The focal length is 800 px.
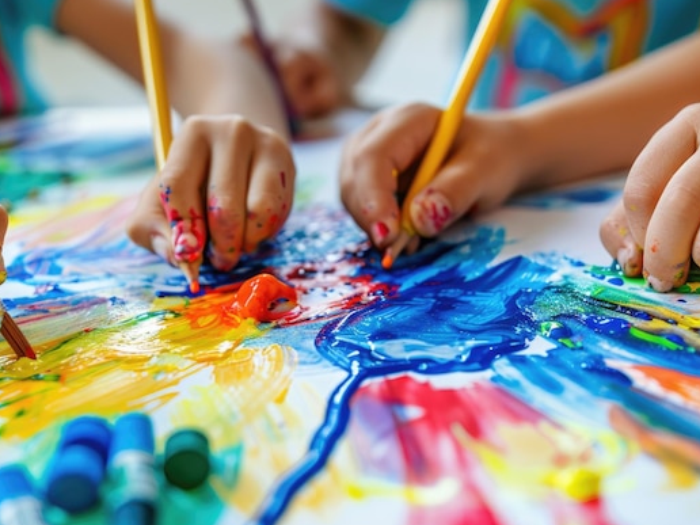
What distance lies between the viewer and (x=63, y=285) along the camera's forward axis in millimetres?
527

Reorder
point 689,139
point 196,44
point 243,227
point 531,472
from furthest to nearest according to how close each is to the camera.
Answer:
point 196,44, point 243,227, point 689,139, point 531,472

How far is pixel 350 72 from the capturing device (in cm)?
112

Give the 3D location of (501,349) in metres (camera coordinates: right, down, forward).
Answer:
(0.07, 0.04, 0.39)

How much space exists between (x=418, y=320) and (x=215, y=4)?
130 centimetres

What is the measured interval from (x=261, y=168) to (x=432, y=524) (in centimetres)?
32

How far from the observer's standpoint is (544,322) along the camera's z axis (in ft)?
1.38

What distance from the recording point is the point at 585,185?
26.0 inches

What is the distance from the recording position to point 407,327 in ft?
1.39

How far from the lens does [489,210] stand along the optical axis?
61 centimetres

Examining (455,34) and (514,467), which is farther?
(455,34)

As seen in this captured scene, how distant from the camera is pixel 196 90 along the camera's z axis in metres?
0.81

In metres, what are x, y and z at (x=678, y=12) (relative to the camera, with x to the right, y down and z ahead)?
(0.33, -0.25, 0.80)

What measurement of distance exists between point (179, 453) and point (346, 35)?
879mm

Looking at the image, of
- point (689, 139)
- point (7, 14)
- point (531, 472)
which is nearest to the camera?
point (531, 472)

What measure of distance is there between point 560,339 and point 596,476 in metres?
0.11

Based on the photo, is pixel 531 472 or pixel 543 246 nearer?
pixel 531 472

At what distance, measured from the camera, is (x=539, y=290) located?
1.51 ft

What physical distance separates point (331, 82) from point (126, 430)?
76cm

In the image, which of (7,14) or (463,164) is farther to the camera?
(7,14)

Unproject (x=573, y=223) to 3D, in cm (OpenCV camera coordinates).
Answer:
(16, -3, 57)

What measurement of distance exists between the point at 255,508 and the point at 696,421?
0.58 feet

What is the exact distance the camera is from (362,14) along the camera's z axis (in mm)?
979
